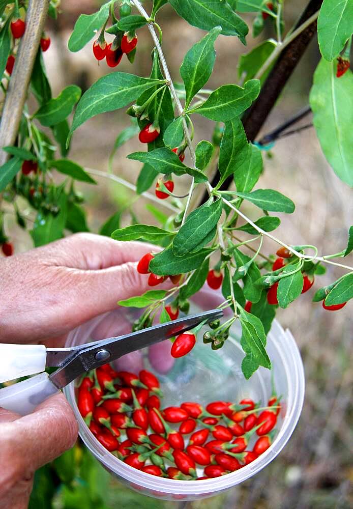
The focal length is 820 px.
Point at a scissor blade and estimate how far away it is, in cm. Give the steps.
Pixel: (126, 346)
Endpoints: (50, 375), (219, 309)
Size in pixels = √((219 - 50)² + (375 - 309)²) = 181 px
Actual size ≈ 8.5 cm
Depth = focal length × actual size / size in pixels = 820 × 8.5 / 181 = 38.5 cm
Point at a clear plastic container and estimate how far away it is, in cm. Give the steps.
Pixel: (203, 389)
Endpoints: (75, 412), (302, 381)
Size in pixels = √((302 - 75)² + (412 - 381)²) = 229 px
Actual size ≈ 12.7 cm
Depth = focal length × actual size / size in pixels = 820 × 12.7 / 229 = 45.5 cm
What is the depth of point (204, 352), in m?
0.490
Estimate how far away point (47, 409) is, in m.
0.372
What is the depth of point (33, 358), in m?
0.374
